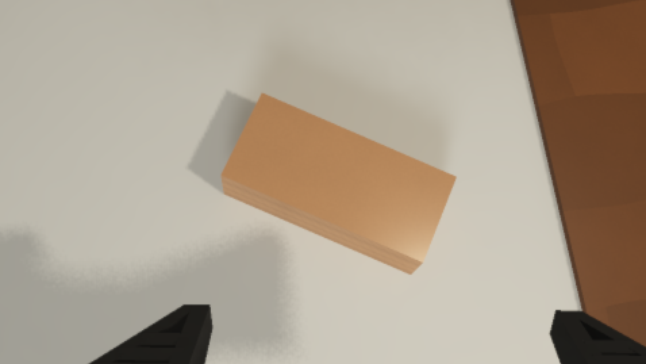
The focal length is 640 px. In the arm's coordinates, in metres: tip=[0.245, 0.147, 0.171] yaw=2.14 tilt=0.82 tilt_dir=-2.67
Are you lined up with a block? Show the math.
Block: at (337, 184)
Spot straight below the gripper: (337, 358)
Offset right in the image ≈ -0.003 m
Offset up in the image ≈ 0.051 m
Image right, in the arm's axes = (cos(yaw), sin(yaw)) = (cos(2.14), sin(2.14)) = (-0.539, 0.842)
Image up, in the arm's axes = (-sin(yaw), cos(yaw)) = (-0.842, -0.539)
Move = offset right × image right + offset up × image up = -0.003 × (-0.539, 0.842) + 0.051 × (-0.842, -0.539) = (-0.041, -0.030) m
New position = tip + move = (0.245, 0.147) + (-0.041, -0.030) = (0.204, 0.117) m
Length of the move = √((-0.041)² + (-0.030)²) = 0.051 m
Lined up (within 0.02 m)? 0.051 ≥ 0.02, so no
